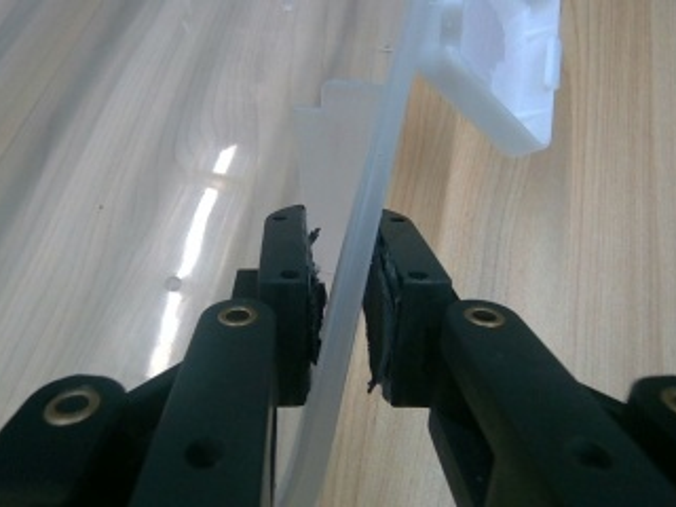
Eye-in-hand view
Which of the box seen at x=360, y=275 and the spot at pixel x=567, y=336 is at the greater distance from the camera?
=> The spot at pixel x=567, y=336.
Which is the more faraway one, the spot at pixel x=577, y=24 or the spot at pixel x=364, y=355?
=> The spot at pixel x=577, y=24.
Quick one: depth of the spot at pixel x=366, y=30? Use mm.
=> 234 mm.
